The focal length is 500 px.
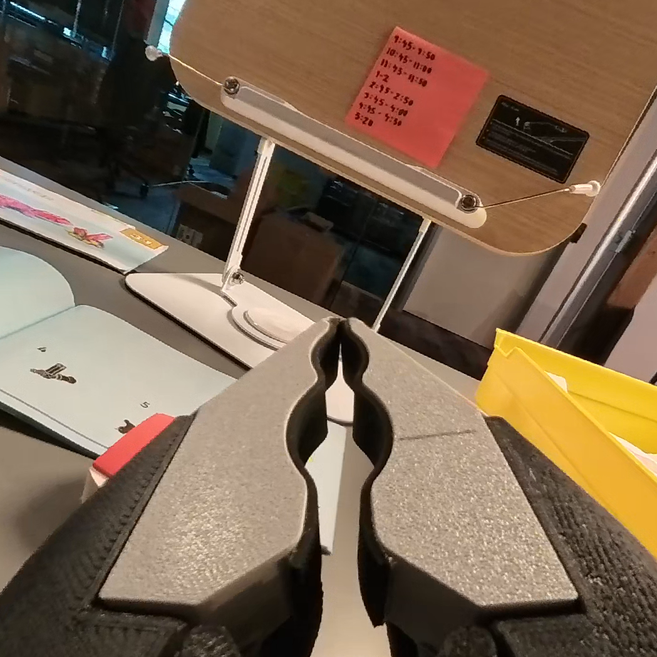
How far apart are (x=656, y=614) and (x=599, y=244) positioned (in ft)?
14.411

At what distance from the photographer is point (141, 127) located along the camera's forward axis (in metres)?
3.812

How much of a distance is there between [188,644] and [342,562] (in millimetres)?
181

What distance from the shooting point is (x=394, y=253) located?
171.96 inches

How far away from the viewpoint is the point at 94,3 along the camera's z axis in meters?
4.166

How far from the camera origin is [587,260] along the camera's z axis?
392.1 centimetres

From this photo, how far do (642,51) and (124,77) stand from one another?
3.932m

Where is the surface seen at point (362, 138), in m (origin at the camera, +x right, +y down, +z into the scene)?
(0.026, -0.138, 0.386)

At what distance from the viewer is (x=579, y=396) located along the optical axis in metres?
0.366

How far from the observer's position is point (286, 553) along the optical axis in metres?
0.069

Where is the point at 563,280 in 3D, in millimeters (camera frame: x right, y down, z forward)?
(1861, -357, 3960)

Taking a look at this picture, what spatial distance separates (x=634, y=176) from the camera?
3.751 meters

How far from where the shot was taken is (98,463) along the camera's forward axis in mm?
181

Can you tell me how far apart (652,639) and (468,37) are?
1.349ft

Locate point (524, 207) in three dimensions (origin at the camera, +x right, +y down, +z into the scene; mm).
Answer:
(141, -84, 365)

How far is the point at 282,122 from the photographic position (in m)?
0.378
